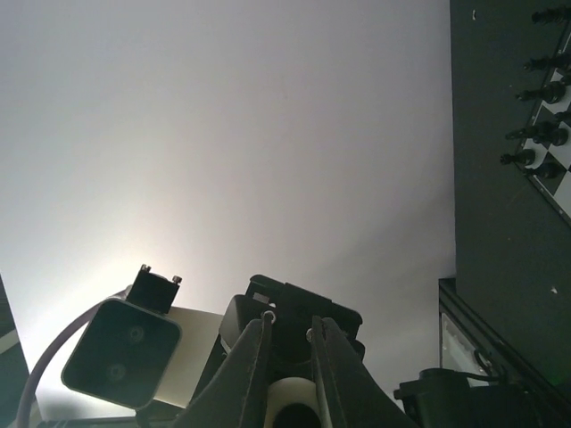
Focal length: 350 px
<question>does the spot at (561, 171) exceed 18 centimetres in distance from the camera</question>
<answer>yes</answer>
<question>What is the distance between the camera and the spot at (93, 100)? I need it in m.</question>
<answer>~0.674 metres</answer>
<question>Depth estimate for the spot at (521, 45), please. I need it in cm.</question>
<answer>~37.7 centimetres</answer>
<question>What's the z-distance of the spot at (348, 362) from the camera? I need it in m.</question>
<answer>~0.066 metres</answer>
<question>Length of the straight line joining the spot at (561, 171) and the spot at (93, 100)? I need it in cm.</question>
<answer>~74.2 centimetres</answer>
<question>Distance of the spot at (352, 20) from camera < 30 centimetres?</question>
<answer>no</answer>
